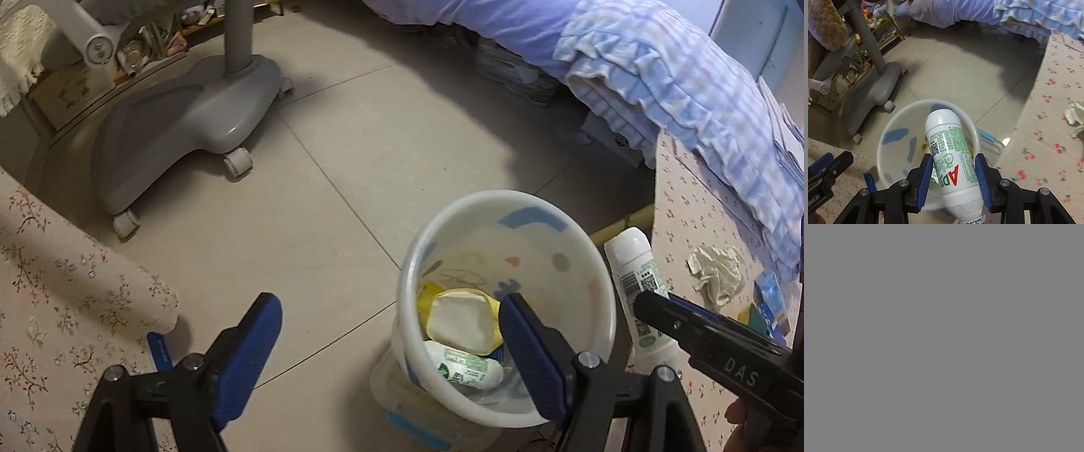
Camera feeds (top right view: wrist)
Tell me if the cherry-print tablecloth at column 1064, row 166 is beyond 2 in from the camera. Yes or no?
Yes.

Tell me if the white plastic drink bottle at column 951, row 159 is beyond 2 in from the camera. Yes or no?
Yes.

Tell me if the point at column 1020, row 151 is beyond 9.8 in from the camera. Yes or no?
No.

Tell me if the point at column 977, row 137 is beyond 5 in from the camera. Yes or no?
Yes.

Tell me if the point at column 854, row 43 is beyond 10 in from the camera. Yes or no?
Yes.

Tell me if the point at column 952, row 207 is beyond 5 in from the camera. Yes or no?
No.

